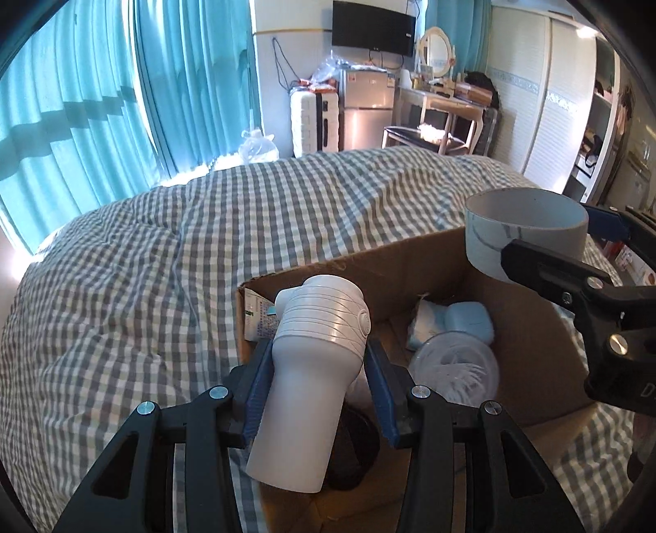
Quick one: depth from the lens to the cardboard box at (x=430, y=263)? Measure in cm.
Looks like 20.0 centimetres.
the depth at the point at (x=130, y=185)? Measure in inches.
About 46.3 inches from the camera.
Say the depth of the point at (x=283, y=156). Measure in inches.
Its depth is about 79.2 inches.
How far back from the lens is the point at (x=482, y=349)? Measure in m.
I'd estimate 0.135 metres.
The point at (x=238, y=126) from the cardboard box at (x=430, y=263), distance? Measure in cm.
That's roughly 217.8 centimetres.
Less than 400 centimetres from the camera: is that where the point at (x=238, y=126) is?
yes
